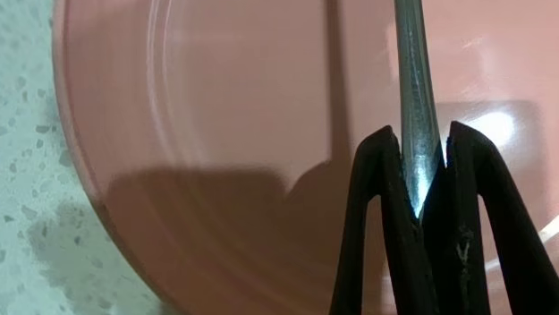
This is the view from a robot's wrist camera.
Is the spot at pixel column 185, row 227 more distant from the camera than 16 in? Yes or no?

No.

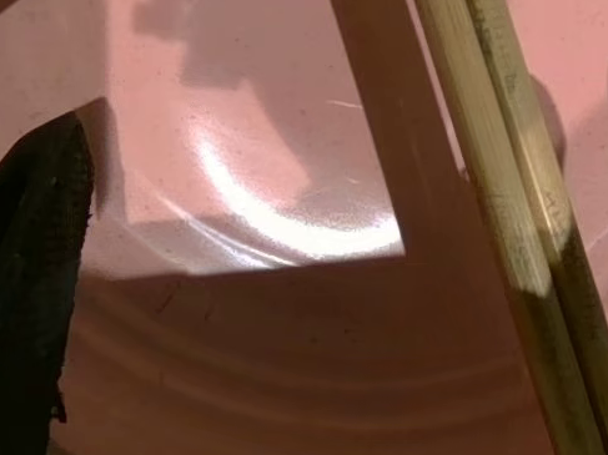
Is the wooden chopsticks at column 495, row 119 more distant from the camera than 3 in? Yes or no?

Yes.

